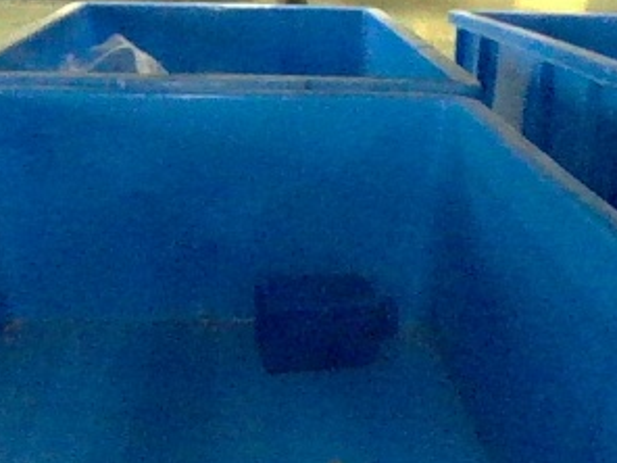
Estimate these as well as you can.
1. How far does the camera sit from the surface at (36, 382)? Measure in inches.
Approx. 19.4 inches.
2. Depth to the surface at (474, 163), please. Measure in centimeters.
Approx. 48.0 centimeters.
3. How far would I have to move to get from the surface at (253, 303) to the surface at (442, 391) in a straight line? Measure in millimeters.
Approx. 144 millimeters.
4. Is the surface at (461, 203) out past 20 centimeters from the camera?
Yes.
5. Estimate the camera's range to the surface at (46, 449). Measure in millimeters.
Approx. 434 millimeters.
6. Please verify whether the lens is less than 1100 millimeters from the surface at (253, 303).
Yes.
